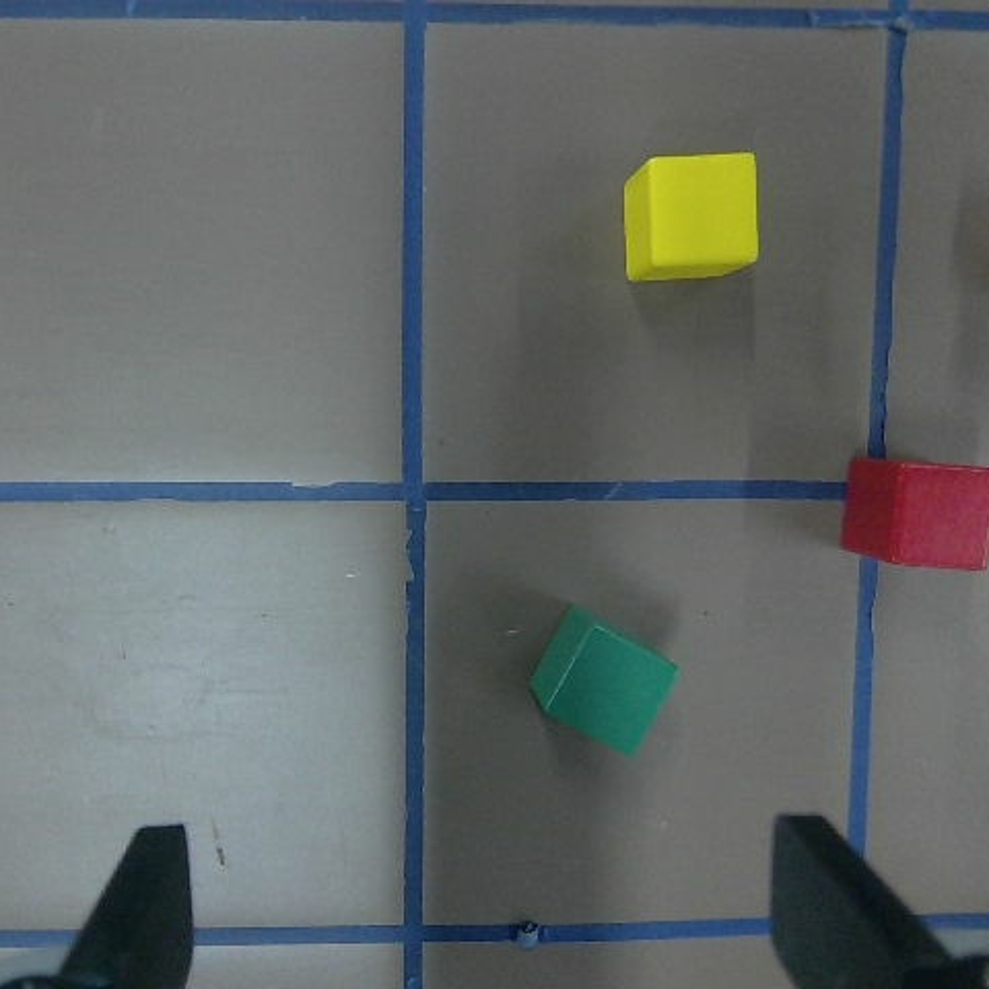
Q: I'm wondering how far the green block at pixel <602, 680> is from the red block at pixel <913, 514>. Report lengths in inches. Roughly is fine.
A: ~7 inches
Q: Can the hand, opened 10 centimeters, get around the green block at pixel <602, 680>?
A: yes
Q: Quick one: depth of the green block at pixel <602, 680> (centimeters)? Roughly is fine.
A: ~45 centimeters
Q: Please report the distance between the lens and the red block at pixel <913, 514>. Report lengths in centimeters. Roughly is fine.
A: ~45 centimeters
